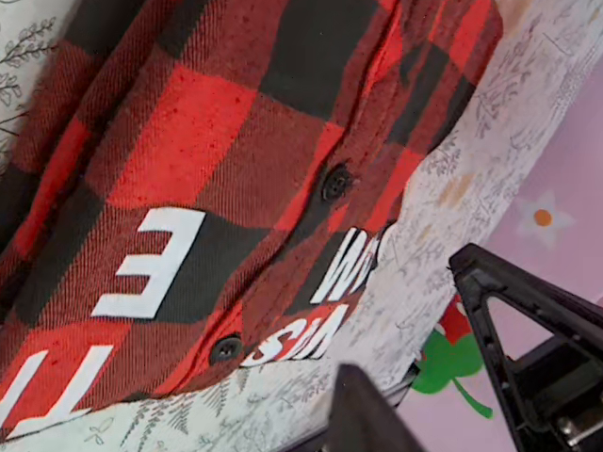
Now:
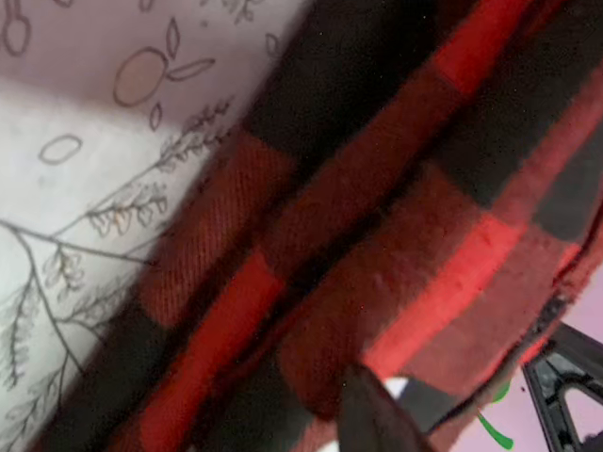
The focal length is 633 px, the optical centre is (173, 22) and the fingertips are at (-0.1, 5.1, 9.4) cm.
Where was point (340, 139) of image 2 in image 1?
[118, 38]
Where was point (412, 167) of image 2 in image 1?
[148, 46]
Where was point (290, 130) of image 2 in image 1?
[93, 37]
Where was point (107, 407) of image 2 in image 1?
out of view
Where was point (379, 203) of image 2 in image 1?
[134, 71]
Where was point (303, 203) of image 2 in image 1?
[98, 80]
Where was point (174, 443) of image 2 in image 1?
[32, 242]
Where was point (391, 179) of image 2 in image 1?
[141, 56]
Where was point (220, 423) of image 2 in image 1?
[55, 225]
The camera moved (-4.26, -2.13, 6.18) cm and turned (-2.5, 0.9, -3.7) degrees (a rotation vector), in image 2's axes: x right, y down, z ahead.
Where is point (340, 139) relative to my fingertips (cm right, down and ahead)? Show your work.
Match in image 1: (118, 38)
Lens distortion: small
Corrected for the turn = (118, 38) rotated by (2.5, -0.9, 3.7) degrees = (108, 6)
Shift in x = 108 − 340 = -232 px
Pixels from centre = 108 − 173 = -65 px
Depth = (focal length × move right − pixels from centre × move ahead) ÷ shift = (633 × (-4.26) − (-65) × 6.18) ÷ (-232) = (-2696.58 − (-401.7)) ÷ (-232) = -2294.88 ÷ (-232) = 9.9 cm
Right of the camera = (x − centre x) × depth ÷ focal length = (340 − 173) × 9.9 ÷ 633 = 2.6 cm
Down from the camera = (y − centre y) × depth ÷ focal length = (139 − 22) × 9.9 ÷ 633 = 1.8 cm
From the fingertips = (right, down, depth) − fingertips = (2.6, 1.8, 9.9) − (-0.1, 5.1, 9.4) = (2.7, -3.3, 0.5) cm
Would the fingertips close on that exact spot? no
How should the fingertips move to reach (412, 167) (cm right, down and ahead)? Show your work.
Match in image 1: (148, 46)
Lens distortion: small
Corrected for the turn = (148, 46) rotated by (2.5, -0.9, 3.7) degrees = (137, 16)
Shift in x = 137 − 412 = -275 px
Pixels from centre = 137 − 173 = -36 px
Depth = (focal length × move right − pixels from centre × move ahead) ÷ shift = (633 × (-4.26) − (-36) × 6.18) ÷ (-275) = (-2696.58 − (-222.48)) ÷ (-275) = -2474.1 ÷ (-275) = 9.0 cm
Right of the camera ≈ 3.4 cm
Down from the camera ≈ 1.9 cm
From the fingertips = (right, down, depth) − fingertips = (3.4, 1.9, 9.0) − (-0.1, 5.1, 9.4) = (3.5, -3.2, -0.4) cm
Would the fingertips close on that exact spot? no
